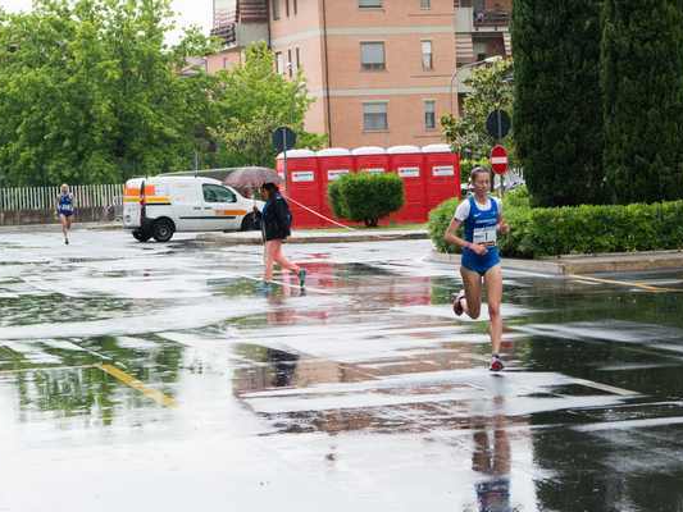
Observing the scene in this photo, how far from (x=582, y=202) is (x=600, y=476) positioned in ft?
67.7

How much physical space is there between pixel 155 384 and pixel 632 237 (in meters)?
15.1

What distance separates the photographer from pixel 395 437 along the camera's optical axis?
32.7 feet

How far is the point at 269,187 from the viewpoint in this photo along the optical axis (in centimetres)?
2435

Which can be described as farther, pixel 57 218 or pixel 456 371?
pixel 57 218

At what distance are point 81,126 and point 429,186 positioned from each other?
23.3m

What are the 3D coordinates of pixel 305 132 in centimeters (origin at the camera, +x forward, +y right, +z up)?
(7413, -165, 568)

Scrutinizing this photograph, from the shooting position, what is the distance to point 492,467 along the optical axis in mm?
8858

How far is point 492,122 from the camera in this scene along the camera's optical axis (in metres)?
34.4

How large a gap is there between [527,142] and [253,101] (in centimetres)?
4439

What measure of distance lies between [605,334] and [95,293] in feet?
33.0

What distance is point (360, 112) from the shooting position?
79374mm

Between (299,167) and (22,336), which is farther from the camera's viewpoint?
(299,167)

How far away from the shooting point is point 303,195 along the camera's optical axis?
47.7 meters

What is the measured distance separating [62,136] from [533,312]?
52.0 meters

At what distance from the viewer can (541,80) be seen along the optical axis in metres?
28.7

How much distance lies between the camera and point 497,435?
9889 millimetres

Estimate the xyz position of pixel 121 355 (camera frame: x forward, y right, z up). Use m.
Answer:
(15.26, -2.08, -0.94)

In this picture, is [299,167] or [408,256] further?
[299,167]

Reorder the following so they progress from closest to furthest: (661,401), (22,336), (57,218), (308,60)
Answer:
(661,401) → (22,336) → (57,218) → (308,60)

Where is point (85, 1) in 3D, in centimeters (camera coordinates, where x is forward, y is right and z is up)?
(6858, -1088, 1080)

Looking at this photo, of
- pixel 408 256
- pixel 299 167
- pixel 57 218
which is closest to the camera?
pixel 408 256

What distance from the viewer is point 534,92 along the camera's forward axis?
28.7m
